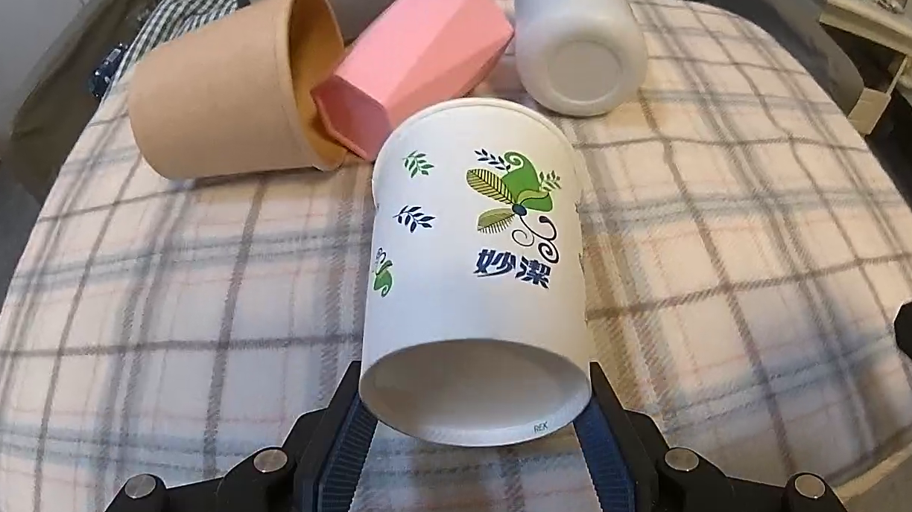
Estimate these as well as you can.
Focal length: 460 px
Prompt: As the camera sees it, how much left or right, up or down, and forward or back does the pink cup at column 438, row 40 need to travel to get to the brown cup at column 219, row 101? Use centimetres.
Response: left: 8.5, down: 3.7 and back: 3.7

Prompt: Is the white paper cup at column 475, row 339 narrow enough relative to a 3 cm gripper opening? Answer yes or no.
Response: no

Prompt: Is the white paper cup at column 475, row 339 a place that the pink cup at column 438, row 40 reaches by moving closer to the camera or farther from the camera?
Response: closer

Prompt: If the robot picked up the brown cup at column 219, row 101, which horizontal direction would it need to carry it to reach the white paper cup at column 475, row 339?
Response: right

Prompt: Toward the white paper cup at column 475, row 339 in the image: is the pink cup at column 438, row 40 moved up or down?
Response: down

